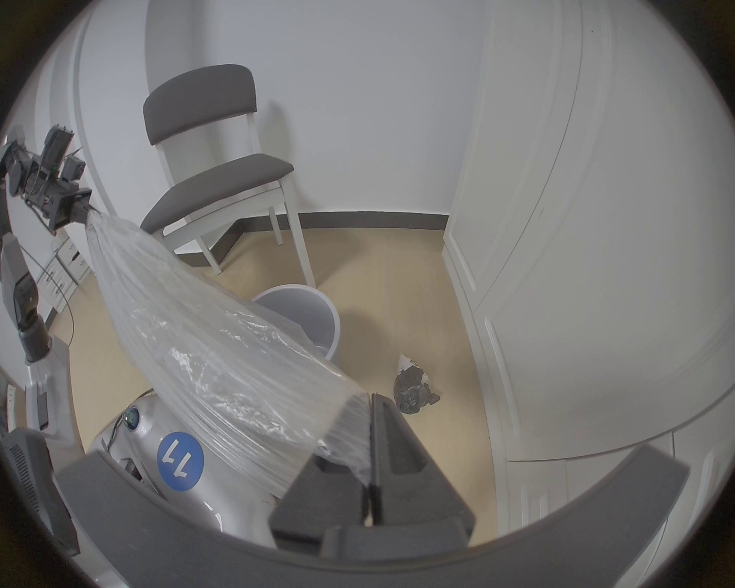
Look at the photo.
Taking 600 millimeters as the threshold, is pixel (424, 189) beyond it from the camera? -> Yes
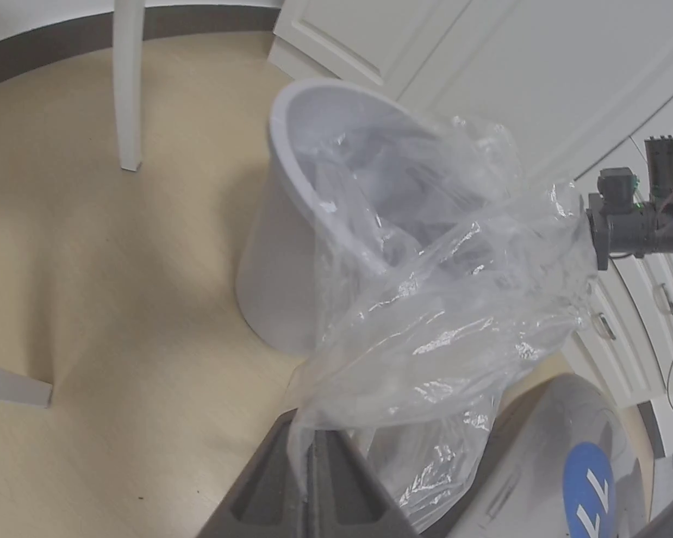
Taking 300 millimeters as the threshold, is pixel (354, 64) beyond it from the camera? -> Yes
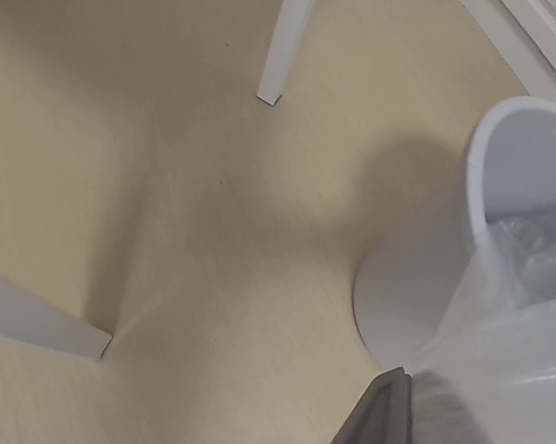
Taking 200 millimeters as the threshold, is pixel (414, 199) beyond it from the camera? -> Yes
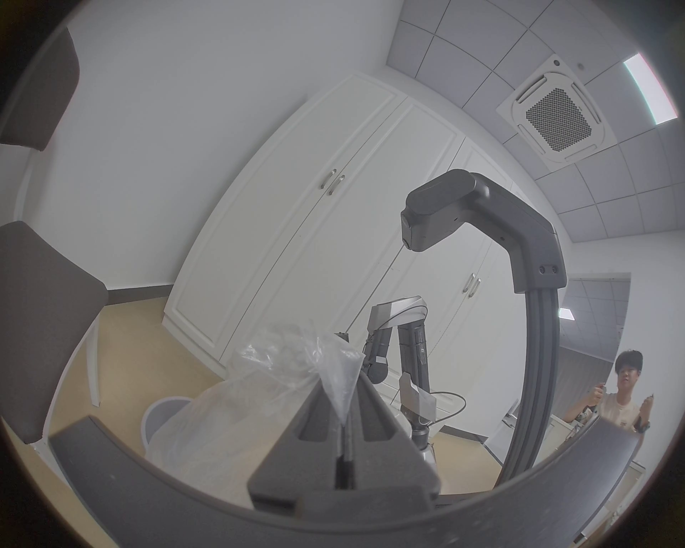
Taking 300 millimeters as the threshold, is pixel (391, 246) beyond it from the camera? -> Yes
